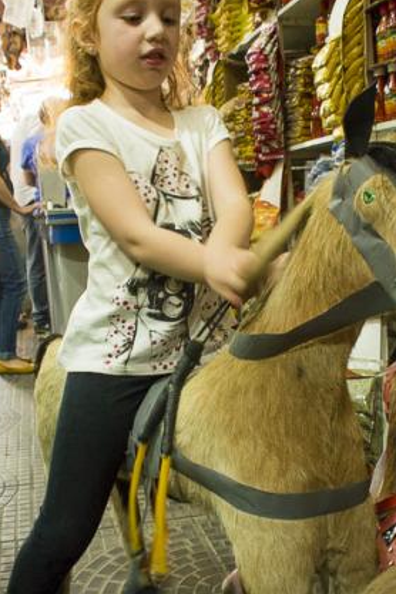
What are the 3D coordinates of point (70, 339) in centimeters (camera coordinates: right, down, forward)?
(-28, 9, 151)

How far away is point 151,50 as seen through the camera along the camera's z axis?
4.66 ft

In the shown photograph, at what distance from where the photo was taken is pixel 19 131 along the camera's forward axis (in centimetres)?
681

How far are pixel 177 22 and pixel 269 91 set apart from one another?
2294 mm

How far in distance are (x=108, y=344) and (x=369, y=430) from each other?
130cm

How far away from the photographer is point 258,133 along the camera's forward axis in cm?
384

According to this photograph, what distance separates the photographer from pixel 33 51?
6707mm

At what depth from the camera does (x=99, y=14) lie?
4.80ft

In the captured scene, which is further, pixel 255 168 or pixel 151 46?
pixel 255 168

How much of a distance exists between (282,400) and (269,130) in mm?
2746

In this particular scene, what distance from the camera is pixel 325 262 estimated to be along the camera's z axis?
1122 millimetres

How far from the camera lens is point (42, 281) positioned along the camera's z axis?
242 inches

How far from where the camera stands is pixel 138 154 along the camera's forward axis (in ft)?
4.73

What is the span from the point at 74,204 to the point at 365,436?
142 cm

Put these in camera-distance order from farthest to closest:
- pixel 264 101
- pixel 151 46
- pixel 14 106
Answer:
pixel 14 106 → pixel 264 101 → pixel 151 46

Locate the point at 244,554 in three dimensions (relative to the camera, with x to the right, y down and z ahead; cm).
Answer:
(8, 46, 121)

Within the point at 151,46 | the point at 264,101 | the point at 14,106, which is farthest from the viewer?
the point at 14,106

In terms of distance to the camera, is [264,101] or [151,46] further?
[264,101]

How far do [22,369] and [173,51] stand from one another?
432 cm

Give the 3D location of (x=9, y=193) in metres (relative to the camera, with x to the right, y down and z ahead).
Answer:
(-1.48, -0.81, 5.55)

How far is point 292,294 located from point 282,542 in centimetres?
43

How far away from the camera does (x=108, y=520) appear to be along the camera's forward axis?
9.57 ft
